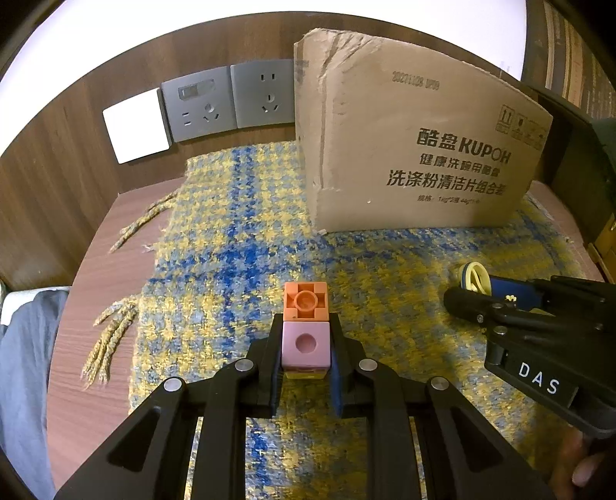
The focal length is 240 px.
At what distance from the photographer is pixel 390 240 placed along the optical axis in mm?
186

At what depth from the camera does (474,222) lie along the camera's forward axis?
19.3 centimetres

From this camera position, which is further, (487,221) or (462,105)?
(487,221)

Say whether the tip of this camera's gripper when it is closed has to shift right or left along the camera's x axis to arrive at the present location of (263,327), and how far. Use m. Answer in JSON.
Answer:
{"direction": "left", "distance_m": 0.025}

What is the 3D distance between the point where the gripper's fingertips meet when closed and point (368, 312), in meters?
0.043

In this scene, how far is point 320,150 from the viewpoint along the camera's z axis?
134 millimetres

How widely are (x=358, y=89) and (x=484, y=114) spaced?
0.098 metres

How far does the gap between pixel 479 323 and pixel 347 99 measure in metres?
0.142

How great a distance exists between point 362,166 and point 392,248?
71 mm

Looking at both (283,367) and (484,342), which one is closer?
(283,367)

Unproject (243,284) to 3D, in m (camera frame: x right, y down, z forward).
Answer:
(-0.042, 0.016, 0.157)

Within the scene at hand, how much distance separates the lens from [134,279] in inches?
6.85

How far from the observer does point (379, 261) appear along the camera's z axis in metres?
0.170

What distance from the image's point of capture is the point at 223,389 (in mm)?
63

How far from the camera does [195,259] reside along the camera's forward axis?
0.566 feet

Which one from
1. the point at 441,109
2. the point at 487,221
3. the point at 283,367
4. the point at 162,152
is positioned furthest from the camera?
the point at 162,152

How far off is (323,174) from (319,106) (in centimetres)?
4.6

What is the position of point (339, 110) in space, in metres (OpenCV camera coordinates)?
(0.019, -0.084, 0.113)

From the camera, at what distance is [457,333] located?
132 mm

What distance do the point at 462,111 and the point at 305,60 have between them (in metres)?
0.109

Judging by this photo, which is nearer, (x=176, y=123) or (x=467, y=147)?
(x=467, y=147)

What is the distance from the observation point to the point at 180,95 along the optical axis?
198mm

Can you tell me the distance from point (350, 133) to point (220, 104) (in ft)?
0.632

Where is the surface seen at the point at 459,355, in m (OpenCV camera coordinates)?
(0.101, 0.062, 0.122)

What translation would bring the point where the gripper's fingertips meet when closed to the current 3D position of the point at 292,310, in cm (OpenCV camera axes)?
(-0.5, -1.3, -3.1)

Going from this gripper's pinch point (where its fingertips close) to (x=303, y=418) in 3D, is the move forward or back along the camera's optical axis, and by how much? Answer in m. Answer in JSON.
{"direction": "back", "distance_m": 0.025}

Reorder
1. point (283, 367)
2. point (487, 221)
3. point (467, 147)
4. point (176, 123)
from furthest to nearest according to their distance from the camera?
1. point (176, 123)
2. point (487, 221)
3. point (467, 147)
4. point (283, 367)
